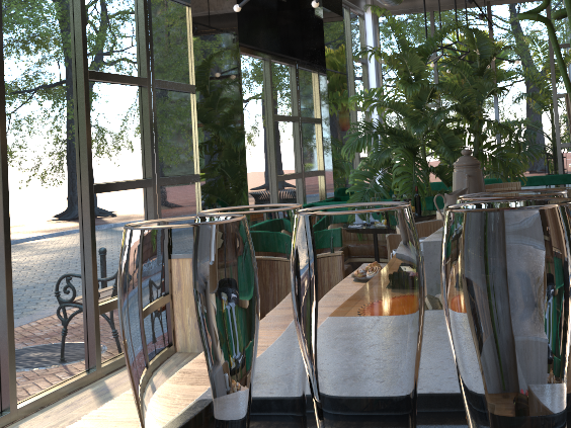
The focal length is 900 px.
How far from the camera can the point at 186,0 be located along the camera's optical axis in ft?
23.9

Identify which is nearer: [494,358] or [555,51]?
[494,358]

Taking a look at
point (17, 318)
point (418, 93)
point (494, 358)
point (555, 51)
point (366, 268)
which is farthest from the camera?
point (418, 93)

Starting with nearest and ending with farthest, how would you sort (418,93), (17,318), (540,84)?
(17,318) → (418,93) → (540,84)

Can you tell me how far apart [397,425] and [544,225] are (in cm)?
20

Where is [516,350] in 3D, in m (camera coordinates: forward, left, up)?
(0.58, -0.15, -0.09)

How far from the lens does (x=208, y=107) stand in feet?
24.7

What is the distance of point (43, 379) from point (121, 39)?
2607 mm

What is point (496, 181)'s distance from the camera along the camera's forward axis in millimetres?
14487

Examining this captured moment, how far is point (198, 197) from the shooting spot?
7369 millimetres

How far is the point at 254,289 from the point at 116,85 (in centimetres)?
652

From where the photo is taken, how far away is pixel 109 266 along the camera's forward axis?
6.88m

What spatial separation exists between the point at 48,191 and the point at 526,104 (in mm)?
10069

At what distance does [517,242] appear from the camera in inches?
22.8

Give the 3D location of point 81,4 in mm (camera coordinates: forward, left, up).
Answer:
(6423, 1448, 1487)

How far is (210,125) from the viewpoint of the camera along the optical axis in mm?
7571

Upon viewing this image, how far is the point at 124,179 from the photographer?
710 centimetres

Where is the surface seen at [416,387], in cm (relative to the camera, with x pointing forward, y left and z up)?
(71, -10, -13)

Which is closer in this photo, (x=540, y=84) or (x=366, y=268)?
(x=366, y=268)

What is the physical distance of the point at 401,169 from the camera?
10502 mm

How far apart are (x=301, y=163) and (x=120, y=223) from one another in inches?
175

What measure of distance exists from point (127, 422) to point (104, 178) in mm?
5451

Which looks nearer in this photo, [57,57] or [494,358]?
[494,358]
